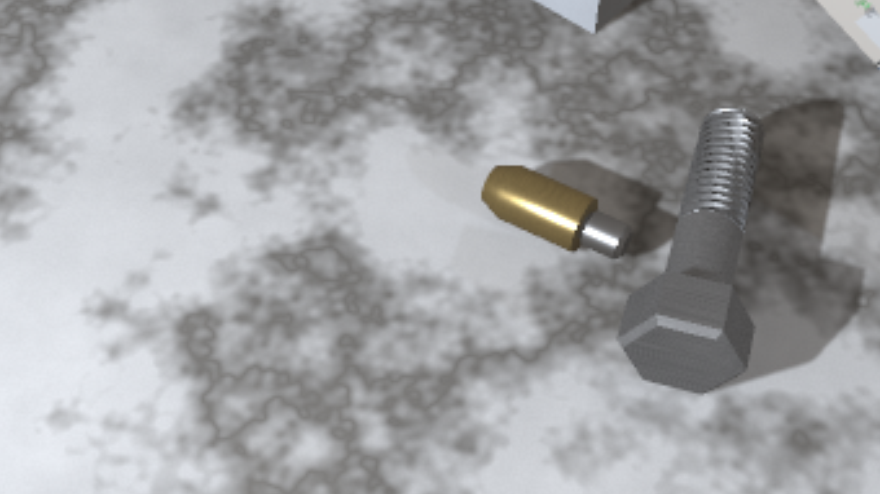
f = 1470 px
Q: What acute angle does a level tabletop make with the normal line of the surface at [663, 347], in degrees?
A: 0
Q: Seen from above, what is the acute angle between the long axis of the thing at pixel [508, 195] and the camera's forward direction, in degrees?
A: 61
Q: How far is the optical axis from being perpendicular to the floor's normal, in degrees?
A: 52
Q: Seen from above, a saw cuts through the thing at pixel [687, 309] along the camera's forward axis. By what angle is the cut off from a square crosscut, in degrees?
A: 74
